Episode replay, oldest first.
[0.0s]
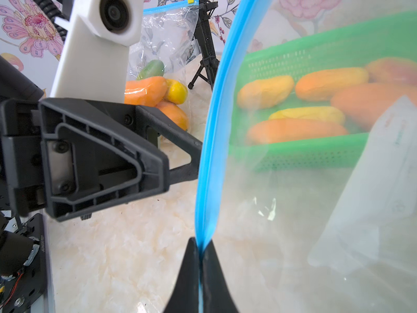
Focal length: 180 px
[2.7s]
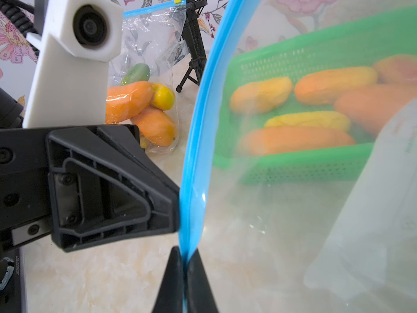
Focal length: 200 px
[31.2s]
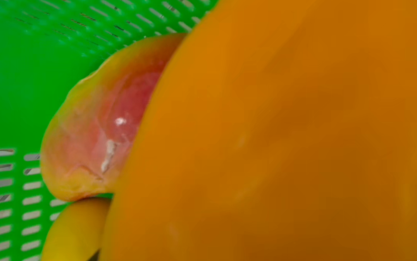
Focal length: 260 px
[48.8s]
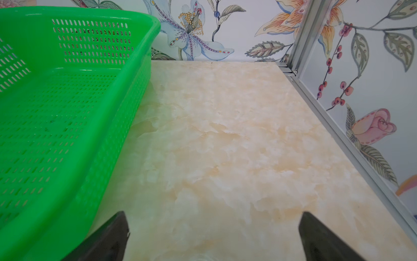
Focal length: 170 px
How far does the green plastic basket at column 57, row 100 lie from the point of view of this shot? 27.7 cm
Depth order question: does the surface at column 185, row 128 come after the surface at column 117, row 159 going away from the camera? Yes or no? yes
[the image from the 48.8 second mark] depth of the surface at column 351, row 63 32.4 cm
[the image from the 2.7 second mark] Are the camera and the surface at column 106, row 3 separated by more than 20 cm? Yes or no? no
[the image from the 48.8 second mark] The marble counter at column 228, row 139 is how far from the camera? 25.0 cm
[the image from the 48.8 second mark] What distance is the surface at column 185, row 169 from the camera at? 21.2 cm
